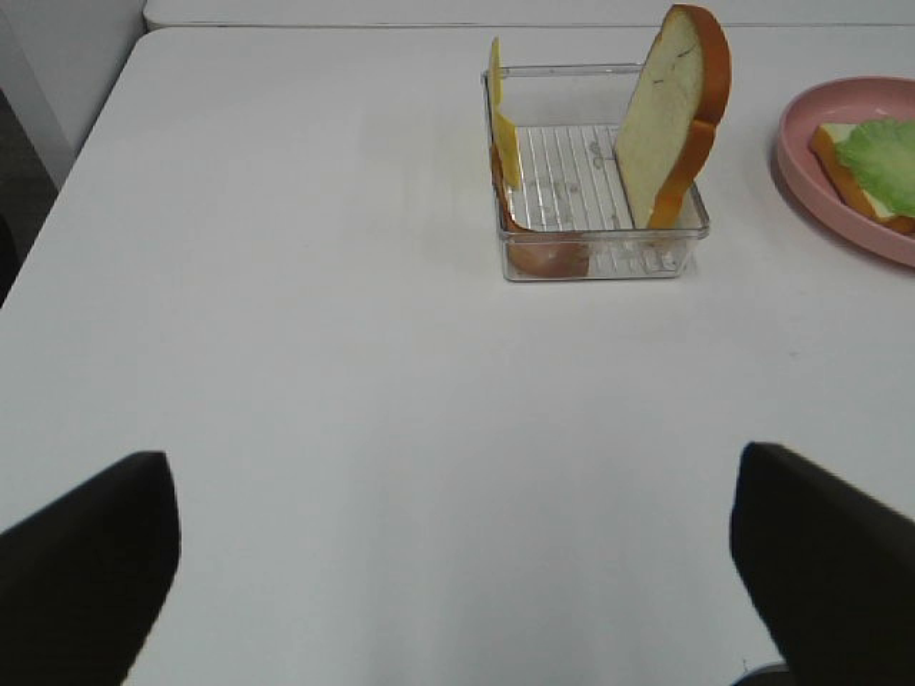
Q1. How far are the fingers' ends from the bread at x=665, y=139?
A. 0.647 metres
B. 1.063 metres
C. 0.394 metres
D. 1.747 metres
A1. C

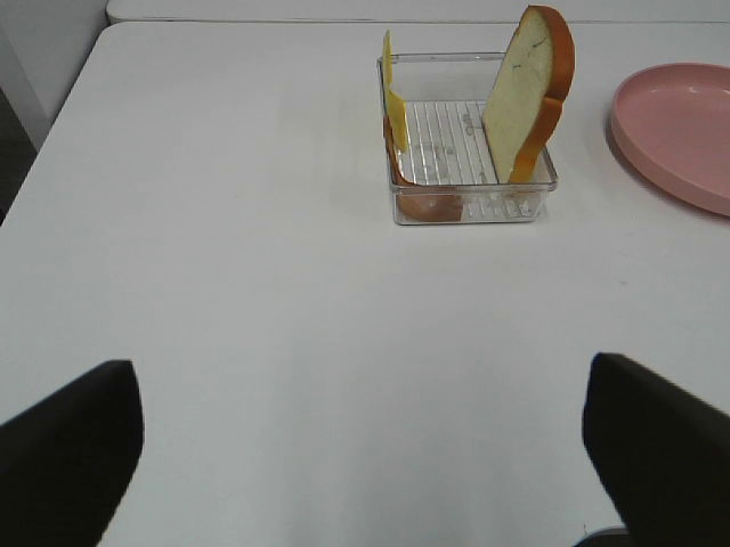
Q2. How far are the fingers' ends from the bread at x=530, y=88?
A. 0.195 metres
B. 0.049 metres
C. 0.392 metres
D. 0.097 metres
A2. C

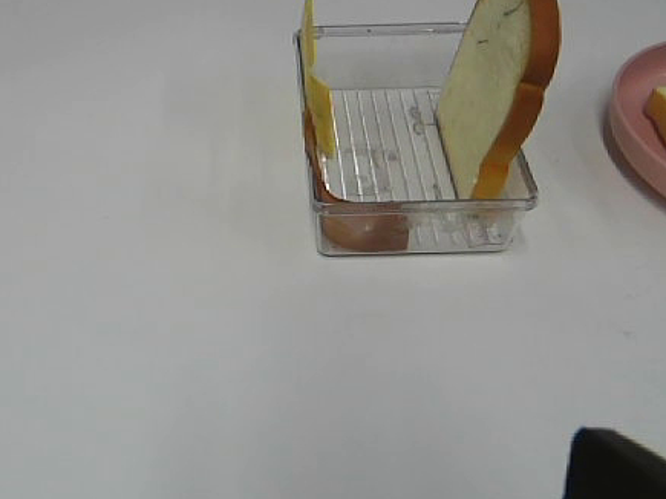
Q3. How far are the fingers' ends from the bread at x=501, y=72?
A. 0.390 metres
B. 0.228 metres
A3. A

